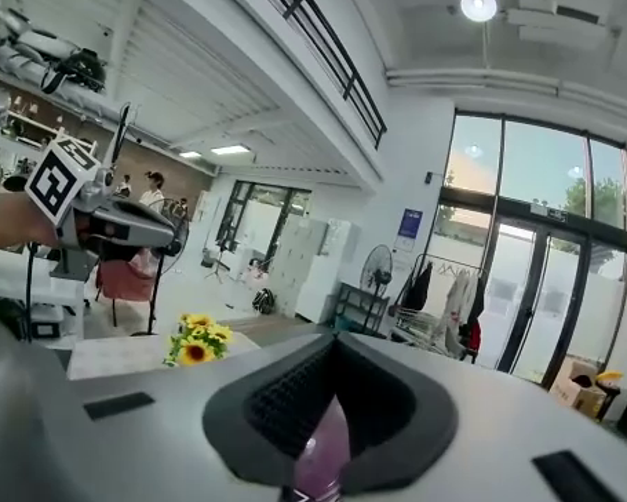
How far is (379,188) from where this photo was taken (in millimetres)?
3467

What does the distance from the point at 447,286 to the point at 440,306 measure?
0.337 metres

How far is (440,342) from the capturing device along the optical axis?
231.2 cm

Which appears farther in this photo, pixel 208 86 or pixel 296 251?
pixel 296 251

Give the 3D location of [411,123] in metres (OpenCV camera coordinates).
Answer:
(1.819, -2.417, 3.261)

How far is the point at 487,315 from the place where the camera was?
250.8cm

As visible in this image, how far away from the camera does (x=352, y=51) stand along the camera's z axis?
2352 mm

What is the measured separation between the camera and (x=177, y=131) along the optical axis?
406.5 centimetres

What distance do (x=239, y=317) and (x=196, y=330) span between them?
111.64 inches

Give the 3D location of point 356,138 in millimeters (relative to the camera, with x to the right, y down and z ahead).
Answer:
(533, -1456, 2434)

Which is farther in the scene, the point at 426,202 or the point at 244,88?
the point at 426,202

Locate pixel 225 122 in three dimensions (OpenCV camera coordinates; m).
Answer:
(-1.543, -2.135, 3.065)

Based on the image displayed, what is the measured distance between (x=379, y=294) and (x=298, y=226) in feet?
6.048

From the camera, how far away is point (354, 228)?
3.419 m

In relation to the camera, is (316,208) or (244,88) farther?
(316,208)

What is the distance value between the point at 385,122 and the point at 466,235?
2685mm

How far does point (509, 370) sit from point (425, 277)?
206.2 cm

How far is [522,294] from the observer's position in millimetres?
2215

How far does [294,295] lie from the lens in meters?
3.612

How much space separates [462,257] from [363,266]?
1.623 m

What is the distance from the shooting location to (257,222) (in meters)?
5.410
